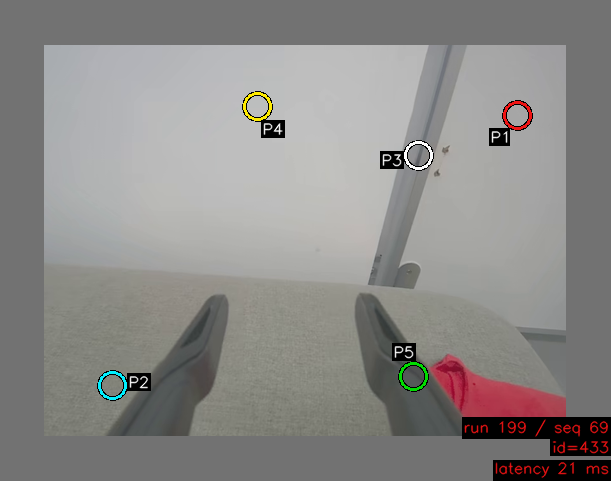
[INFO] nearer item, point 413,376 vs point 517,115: Point 413,376.
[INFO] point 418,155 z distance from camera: 21 inches.
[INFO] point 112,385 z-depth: 10 inches.
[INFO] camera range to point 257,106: 17 inches.
